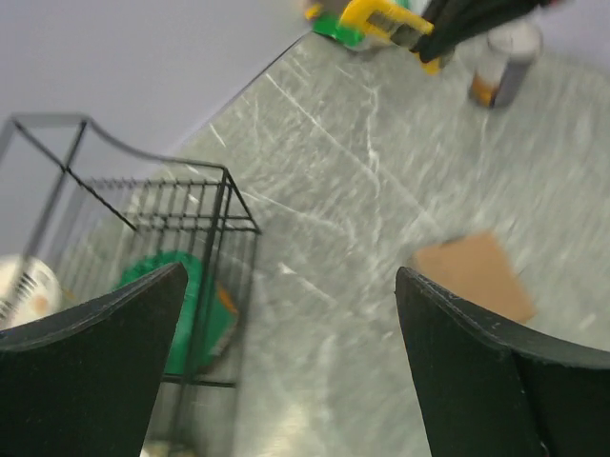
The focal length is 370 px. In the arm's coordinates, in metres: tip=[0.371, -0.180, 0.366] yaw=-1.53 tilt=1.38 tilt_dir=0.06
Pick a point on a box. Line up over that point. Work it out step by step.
Box: pixel (471, 266)
Where the gripper would land: (335, 381)
Error right in the image ≈ 0.166 m
Error up in the image ≈ 0.118 m
Image right, in the arm's axes = (cos(yaw), sin(yaw)) = (cos(-1.53), sin(-1.53)) = (0.041, -0.999)
Image up, in the arm's axes = (-sin(yaw), cos(yaw)) = (0.999, 0.041)
Move = error right * image right + error up * image up = 0.166 * (0.041, -0.999) + 0.118 * (0.999, 0.041) = (0.125, -0.161) m
Target = tip + move = (0.371, -0.180) + (0.125, -0.161) = (0.496, -0.341) m
Distance to move = sqrt(0.125^2 + (-0.161)^2) = 0.204 m
Already lined up (within 0.02 m)? 0.204 >= 0.02, so no
